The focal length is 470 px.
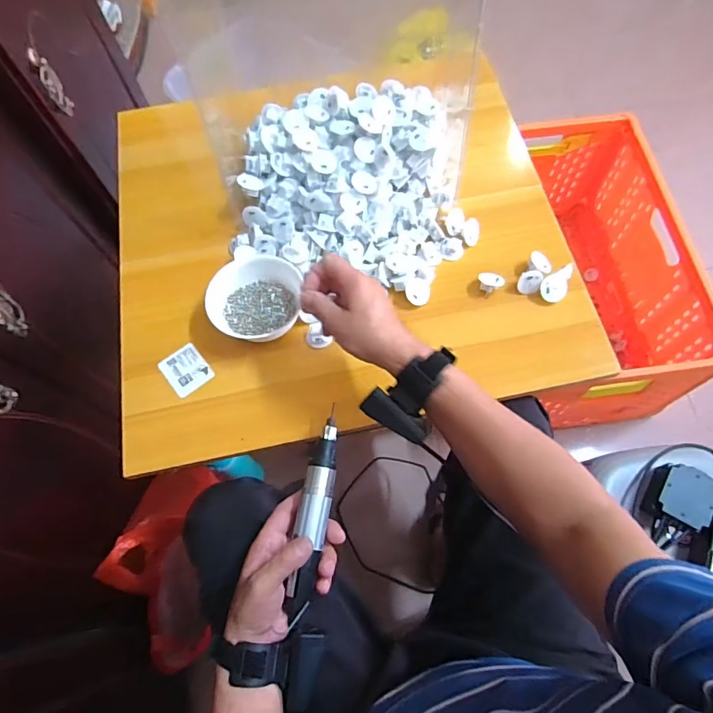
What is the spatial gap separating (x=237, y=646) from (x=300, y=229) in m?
0.49

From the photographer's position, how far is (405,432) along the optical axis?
1.482 ft

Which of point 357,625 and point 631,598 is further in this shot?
point 357,625

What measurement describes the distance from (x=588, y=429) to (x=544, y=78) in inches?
49.50

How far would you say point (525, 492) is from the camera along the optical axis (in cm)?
37.7

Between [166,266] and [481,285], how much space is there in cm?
42.0

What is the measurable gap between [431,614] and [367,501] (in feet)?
1.43

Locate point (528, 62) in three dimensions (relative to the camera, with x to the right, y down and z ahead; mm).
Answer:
(586, -980, 1638)

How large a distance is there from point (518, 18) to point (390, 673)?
186.9 cm

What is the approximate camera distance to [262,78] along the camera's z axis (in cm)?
66.5

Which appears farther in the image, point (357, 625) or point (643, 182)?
point (643, 182)

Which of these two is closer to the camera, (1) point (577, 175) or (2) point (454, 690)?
(2) point (454, 690)

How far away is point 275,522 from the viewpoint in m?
0.47

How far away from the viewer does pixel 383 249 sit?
0.62 m

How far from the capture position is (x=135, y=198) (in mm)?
705

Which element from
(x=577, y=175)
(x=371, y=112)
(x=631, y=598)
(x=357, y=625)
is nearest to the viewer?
(x=631, y=598)

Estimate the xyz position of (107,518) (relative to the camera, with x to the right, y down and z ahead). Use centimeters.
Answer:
(-36.9, 24.5, 69.5)

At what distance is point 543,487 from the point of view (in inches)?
14.61

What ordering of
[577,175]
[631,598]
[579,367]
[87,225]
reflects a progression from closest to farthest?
[631,598] → [579,367] → [87,225] → [577,175]

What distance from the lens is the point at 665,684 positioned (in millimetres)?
225

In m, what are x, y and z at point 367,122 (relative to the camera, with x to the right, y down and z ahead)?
(0.016, -0.293, 0.621)

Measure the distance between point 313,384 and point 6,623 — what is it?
1.458 feet

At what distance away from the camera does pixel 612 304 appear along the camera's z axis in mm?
1156
